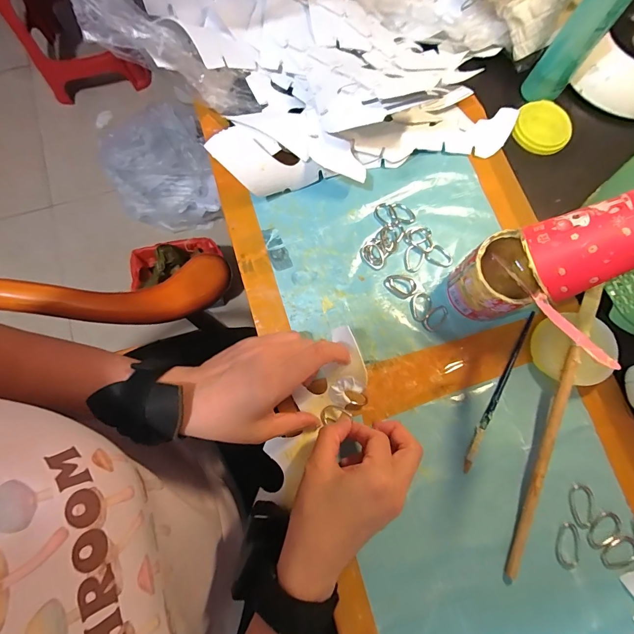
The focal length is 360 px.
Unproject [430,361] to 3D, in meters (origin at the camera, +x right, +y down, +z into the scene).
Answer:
(0.110, 0.043, 0.345)

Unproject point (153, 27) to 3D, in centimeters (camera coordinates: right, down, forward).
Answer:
(-15.9, -28.1, 34.5)

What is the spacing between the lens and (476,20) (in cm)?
39.0

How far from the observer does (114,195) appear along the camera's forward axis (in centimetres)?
115.4

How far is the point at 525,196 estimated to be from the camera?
39.3 centimetres

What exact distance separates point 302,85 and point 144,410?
14.40 inches

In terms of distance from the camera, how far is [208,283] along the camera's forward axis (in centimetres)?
46.6

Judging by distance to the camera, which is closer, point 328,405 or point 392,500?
point 392,500

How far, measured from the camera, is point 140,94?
1.284 metres

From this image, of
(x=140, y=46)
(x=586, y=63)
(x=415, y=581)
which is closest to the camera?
(x=415, y=581)

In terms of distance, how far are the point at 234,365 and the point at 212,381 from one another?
21 mm

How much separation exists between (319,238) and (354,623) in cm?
34.6

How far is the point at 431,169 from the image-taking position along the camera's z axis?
0.389m

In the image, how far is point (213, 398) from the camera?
0.893 feet

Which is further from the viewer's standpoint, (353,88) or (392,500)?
(353,88)

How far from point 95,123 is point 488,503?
160.1 cm

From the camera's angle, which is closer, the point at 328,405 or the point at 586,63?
the point at 328,405

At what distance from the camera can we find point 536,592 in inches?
11.95

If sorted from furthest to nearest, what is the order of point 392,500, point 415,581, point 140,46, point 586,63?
point 586,63
point 140,46
point 415,581
point 392,500

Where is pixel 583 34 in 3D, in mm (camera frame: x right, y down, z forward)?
(251, -265, 334)

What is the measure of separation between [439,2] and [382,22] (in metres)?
0.067

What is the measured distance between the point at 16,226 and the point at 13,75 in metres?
0.569

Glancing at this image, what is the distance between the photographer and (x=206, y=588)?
306 millimetres
